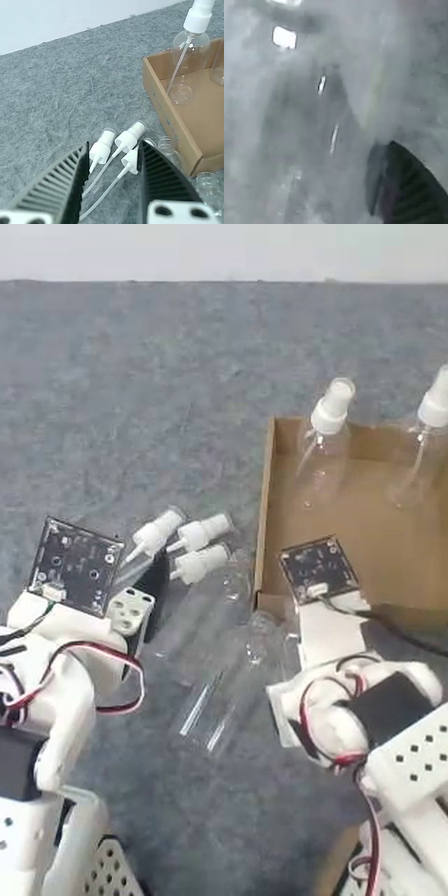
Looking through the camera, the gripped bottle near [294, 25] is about 5.3in away.
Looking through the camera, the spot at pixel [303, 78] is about 5.5in away.
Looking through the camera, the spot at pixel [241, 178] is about 5.8in away.
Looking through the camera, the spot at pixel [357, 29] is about 5.5in away.
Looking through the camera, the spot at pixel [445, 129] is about 6.4in away.
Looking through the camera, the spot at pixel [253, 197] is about 5.8in away.
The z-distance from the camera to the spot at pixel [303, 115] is 5.7in.
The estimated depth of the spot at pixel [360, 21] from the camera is 5.5in.
